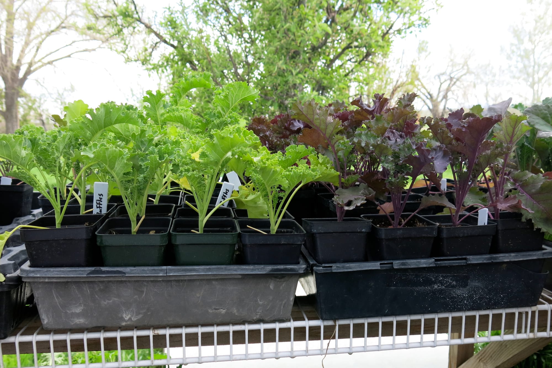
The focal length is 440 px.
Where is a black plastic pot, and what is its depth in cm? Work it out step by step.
Position in the image: (63, 242)
Edge pixels: (24, 244), (95, 238)
Apparent size = √((95 - 24)² + (244 - 238)²) = 71 px
Real size ≈ 8.5 cm
Distance from the camera = focal length × real size / apparent size = 440 × 8.5 / 71 = 52.7 cm
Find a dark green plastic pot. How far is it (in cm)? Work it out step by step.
Position in the image: (133, 243)
Edge pixels: (98, 245), (168, 238)
Apparent size = √((168 - 98)² + (245 - 238)²) = 70 px
Real size ≈ 8.5 cm
Distance from the camera = focal length × real size / apparent size = 440 × 8.5 / 70 = 53.4 cm
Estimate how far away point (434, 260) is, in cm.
58.8
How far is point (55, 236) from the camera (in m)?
0.526
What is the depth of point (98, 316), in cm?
54.6
